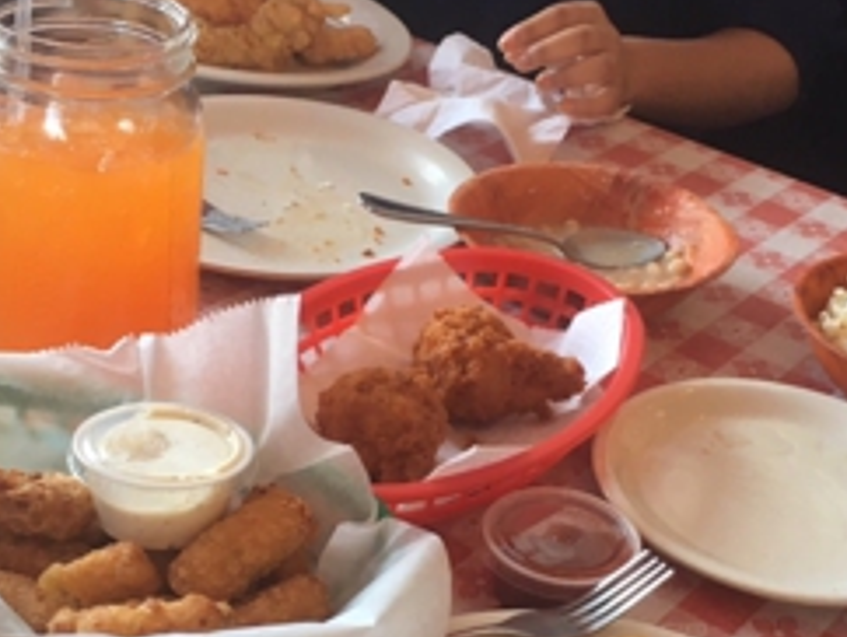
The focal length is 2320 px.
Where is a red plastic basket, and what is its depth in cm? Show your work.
Location: (516, 299)
Opposite edges: (302, 365), (642, 348)
Apparent span = sqrt((642 - 302)**2 + (365 - 348)**2) = 340 px
True span ~ 15.1 cm
Depth = focal length * true span / apparent span = 2320 * 15.1 / 340 = 103.0 cm
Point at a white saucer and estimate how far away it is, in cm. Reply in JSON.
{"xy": [782, 491], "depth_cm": 94.3}
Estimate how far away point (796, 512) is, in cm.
93.2
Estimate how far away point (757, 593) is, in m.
0.863
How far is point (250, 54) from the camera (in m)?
1.263
